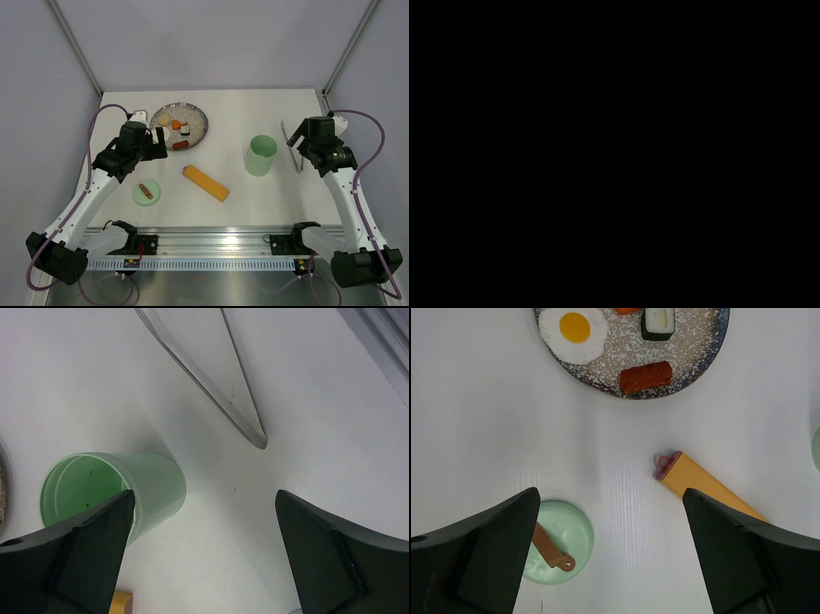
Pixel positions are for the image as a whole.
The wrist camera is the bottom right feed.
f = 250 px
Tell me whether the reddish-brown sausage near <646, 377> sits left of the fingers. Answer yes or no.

No

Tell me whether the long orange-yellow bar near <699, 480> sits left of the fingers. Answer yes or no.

No

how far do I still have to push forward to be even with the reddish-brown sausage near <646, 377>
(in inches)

8.3

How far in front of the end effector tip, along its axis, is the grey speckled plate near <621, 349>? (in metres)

0.256

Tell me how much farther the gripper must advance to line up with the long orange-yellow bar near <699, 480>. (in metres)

0.118

